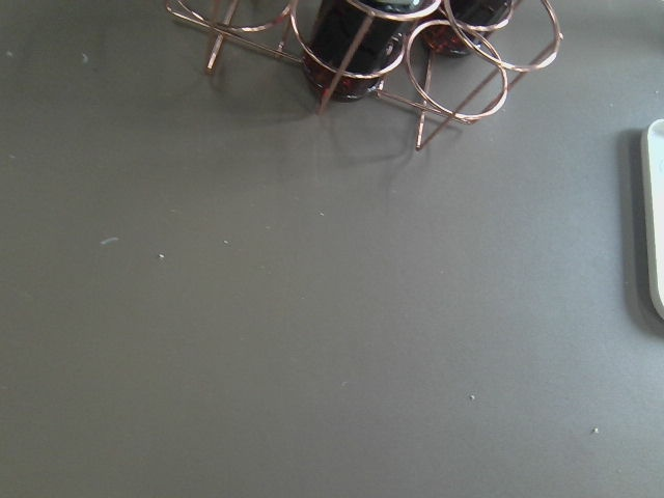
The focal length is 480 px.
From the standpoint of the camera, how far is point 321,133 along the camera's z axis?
380 millimetres

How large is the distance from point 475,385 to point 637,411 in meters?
0.155

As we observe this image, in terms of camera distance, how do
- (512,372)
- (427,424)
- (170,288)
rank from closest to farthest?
1. (170,288)
2. (427,424)
3. (512,372)

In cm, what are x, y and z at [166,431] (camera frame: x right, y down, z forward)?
(-10.0, 10.8, 29.1)

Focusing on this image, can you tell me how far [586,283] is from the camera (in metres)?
0.420

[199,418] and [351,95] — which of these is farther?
[351,95]

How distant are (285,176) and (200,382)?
0.157m

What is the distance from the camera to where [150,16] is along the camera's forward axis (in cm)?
36.4

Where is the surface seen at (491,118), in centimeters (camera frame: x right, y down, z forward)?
(14.4, -12.1, 43.9)

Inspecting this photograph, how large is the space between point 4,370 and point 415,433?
0.260 meters

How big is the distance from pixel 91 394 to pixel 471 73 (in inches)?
15.85

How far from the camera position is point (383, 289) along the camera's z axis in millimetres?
359

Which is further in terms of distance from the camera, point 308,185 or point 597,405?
point 597,405

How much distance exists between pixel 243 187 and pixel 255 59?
0.361 ft

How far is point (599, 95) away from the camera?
0.492 m

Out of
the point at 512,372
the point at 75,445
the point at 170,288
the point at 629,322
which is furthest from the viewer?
the point at 629,322

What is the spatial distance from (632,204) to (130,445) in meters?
0.473

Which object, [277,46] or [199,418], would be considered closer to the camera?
[199,418]

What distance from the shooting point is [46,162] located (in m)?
0.312

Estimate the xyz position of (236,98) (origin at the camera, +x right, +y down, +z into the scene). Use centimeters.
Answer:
(-7.3, -11.7, 36.7)

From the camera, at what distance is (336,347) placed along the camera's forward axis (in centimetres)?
33.7

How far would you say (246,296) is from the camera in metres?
0.327

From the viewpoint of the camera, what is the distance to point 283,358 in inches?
12.75
